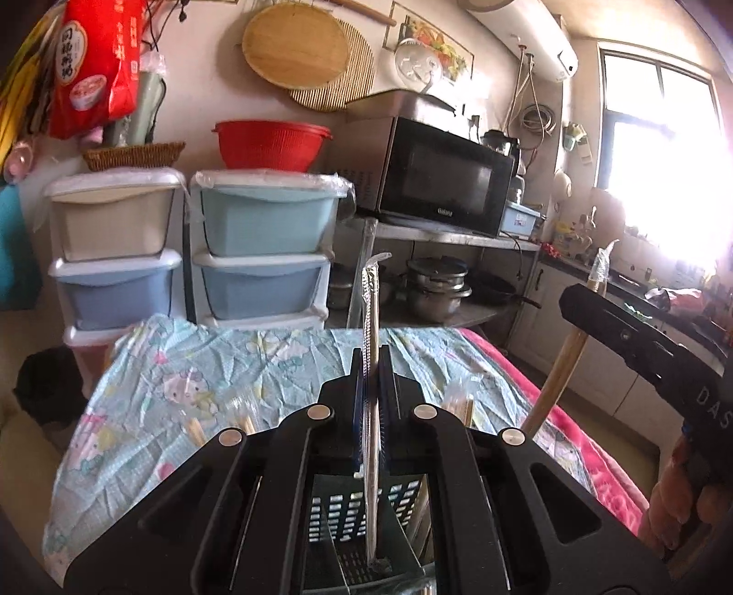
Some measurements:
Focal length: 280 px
**Question:** Estimate the camera's range to point (578, 240). I need it in mm.
**Answer:** About 1388 mm

**Question:** Estimate the camera's range to the pink blanket at (572, 434). I need it in mm.
**Answer:** About 339 mm

**Question:** Estimate the camera's range to the microwave shelf at (429, 236). I need it in mm.
**Answer:** About 763 mm

**Question:** Estimate the camera's range to the dark slotted utensil basket at (358, 517). I need it in mm.
**Answer:** About 177 mm

**Question:** Estimate the camera's range to the light blue patterned cloth at (183, 366). I need it in mm.
**Answer:** About 375 mm

